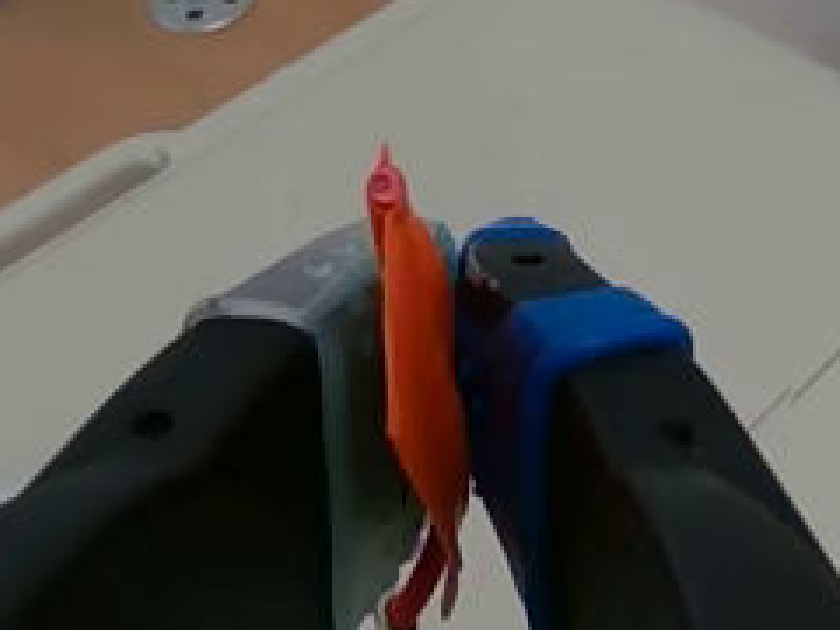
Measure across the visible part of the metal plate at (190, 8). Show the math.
Physical size ≈ 7.4 cm
Opposite edges: (151, 7), (252, 0)
Size in the image = √((252 − 151)² + (7 − 0)²) = 101 px
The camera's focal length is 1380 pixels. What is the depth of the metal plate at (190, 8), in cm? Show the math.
Distance = focal length × physical size ÷ size in the image = 1380 × 7.4 ÷ 101 = 101.1 cm
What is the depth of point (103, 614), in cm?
7.6
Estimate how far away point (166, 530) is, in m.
0.082
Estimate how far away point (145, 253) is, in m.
0.519
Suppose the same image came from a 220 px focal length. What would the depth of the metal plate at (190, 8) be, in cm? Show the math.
Distance = focal length × physical size ÷ size in the image = 220 × 7.4 ÷ 101 = 16.1 cm
